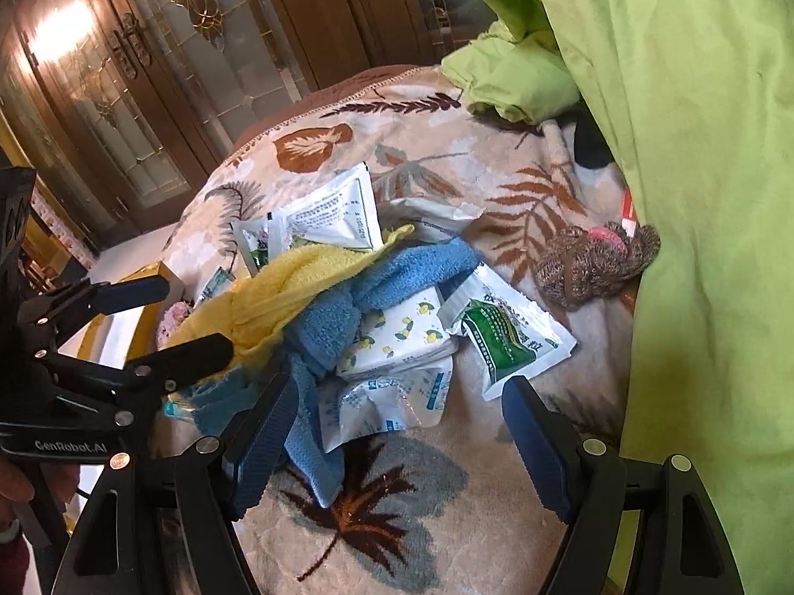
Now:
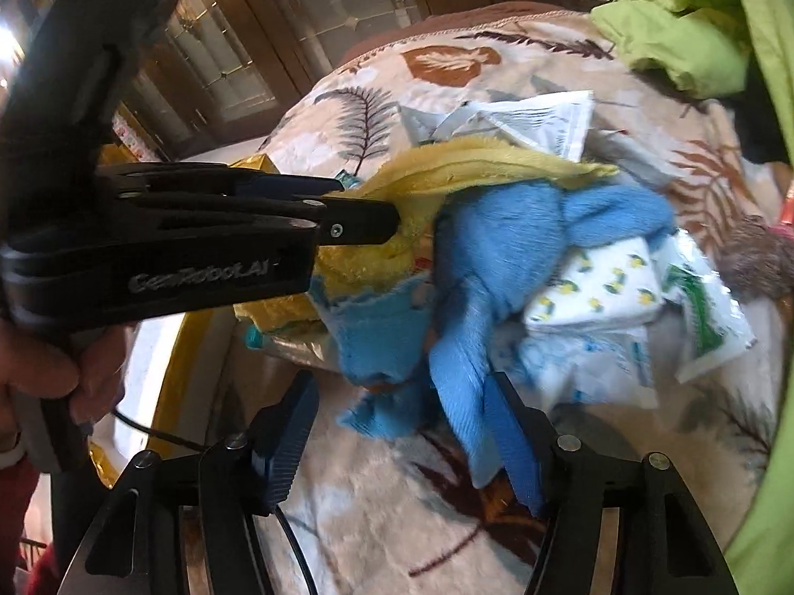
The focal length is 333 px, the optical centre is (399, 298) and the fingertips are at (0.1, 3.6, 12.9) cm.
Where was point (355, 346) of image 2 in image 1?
[205, 423]
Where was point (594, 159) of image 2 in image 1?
[402, 223]
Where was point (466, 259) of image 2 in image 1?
[289, 342]
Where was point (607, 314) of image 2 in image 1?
[397, 357]
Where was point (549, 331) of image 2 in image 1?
[358, 378]
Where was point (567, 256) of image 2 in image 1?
[367, 318]
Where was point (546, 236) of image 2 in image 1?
[342, 314]
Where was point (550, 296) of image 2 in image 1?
[353, 351]
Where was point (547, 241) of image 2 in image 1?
[343, 318]
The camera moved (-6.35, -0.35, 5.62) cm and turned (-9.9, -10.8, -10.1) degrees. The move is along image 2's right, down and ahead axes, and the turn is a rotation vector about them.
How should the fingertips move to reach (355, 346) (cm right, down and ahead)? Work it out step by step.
Same point in image 1: (205, 423)
Lens distortion: too large to triangulate
Depth by eye ≈ 13.1 cm
Right of the camera = (x - centre x) · depth / focal length = (355 - 399) · 13.1 / 333 = -1.7 cm
Down from the camera = (y - centre y) · depth / focal length = (346 - 298) · 13.1 / 333 = 1.9 cm
From the fingertips = (right, down, depth) - fingertips = (-1.7, 1.9, 13.1) - (0.1, 3.6, 12.9) = (-1.8, -1.7, 0.2) cm
Between the fingers? maybe
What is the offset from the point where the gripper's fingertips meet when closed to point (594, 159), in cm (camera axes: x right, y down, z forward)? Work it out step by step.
Same point in image 1: (402, 223)
Lens distortion: too large to triangulate
Depth by eye ≈ 16.7 cm
Right of the camera ≈ 12.1 cm
Down from the camera ≈ -8.7 cm
From the fingertips = (right, down, depth) - fingertips = (12.1, -8.7, 16.7) - (0.1, 3.6, 12.9) = (12.0, -12.3, 3.8) cm
Between the fingers? no
